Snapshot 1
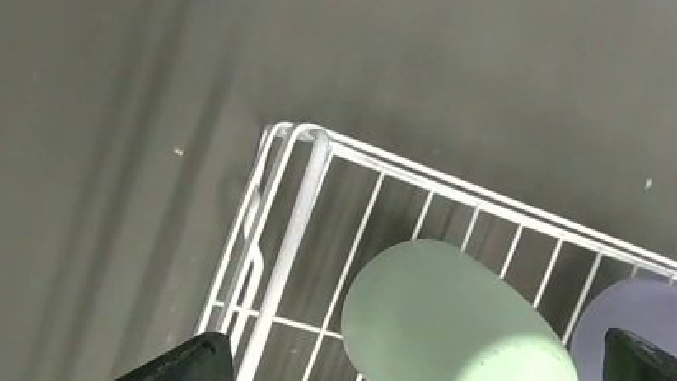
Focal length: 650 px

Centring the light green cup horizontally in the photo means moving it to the left.
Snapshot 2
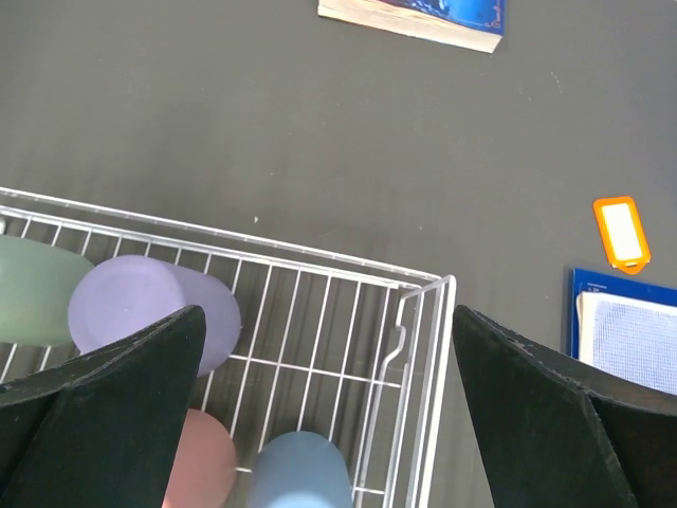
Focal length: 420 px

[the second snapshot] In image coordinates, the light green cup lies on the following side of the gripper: left.
